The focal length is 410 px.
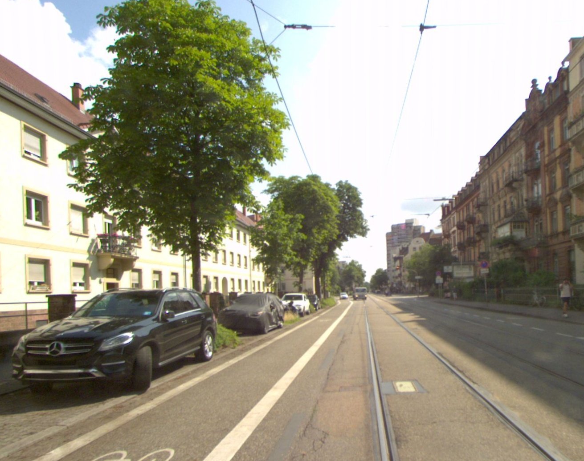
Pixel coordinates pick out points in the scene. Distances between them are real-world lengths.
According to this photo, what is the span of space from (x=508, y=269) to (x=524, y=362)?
101 ft

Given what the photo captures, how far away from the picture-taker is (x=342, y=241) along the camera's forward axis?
155 ft

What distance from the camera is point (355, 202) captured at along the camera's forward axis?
42.4 m

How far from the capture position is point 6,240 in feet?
62.9

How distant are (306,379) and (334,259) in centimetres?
4071

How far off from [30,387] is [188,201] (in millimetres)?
7136

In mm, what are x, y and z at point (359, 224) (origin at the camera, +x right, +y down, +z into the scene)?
(7606, -592, 43778)

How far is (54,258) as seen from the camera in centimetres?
2163

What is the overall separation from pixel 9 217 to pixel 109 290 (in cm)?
795

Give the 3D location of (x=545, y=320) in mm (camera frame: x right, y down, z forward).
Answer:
(11837, 4077, 16894)

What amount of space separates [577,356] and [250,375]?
281 inches

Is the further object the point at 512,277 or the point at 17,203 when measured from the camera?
the point at 512,277

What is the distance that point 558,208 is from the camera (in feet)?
108

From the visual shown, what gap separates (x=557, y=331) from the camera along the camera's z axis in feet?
40.5

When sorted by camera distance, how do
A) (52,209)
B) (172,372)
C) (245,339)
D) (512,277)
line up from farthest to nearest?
(512,277), (52,209), (245,339), (172,372)

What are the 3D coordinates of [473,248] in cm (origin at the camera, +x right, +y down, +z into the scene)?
(2853, 270, 5980)

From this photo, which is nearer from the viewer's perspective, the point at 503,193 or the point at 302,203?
the point at 302,203

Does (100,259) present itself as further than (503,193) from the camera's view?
No

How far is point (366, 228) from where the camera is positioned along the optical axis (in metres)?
47.1

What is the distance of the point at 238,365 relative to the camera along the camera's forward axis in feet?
32.1

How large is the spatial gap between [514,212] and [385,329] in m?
35.6

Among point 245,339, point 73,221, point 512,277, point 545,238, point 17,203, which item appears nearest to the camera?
point 245,339

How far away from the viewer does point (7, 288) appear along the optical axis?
1887 cm
